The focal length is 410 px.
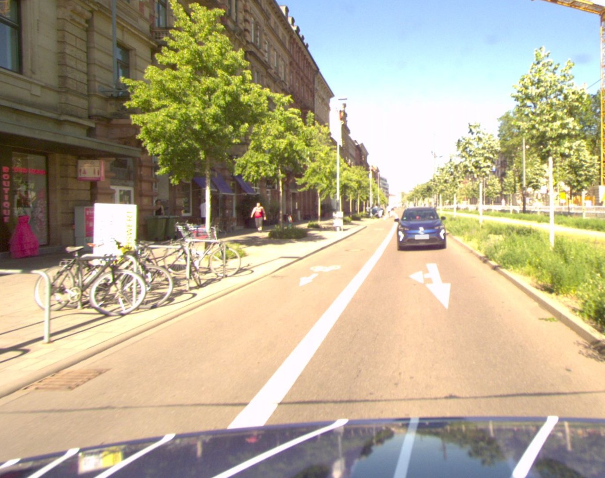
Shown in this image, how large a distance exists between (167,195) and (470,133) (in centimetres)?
1506

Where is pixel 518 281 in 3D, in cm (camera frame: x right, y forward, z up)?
(431, 741, -89)

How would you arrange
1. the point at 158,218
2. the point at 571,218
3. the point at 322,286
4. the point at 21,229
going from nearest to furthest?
1. the point at 322,286
2. the point at 21,229
3. the point at 158,218
4. the point at 571,218

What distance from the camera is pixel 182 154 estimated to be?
13.7m

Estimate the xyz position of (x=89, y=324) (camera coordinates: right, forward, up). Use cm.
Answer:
(-268, 660, -112)

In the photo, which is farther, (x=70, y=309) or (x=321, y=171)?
(x=321, y=171)

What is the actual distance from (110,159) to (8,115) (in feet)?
8.37

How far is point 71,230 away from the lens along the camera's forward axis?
15455 mm

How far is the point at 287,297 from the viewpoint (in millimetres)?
8594

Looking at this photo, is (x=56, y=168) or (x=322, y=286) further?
(x=56, y=168)

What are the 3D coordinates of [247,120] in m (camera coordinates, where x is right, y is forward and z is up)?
(-1.58, 14.13, 3.87)

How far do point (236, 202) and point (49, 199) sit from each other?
45.9ft

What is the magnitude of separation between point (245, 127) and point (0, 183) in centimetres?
633

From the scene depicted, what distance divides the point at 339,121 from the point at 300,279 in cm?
6860

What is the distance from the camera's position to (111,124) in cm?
1661

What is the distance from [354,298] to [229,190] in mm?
18626

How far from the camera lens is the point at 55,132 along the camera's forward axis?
15182mm

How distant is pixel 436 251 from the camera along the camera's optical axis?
14.1 meters

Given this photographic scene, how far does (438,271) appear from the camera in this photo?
10011 millimetres

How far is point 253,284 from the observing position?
10.1 meters

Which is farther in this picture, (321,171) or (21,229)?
(321,171)

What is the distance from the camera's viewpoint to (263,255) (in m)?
15.0

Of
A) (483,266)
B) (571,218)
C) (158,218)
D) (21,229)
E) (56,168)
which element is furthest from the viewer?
(571,218)
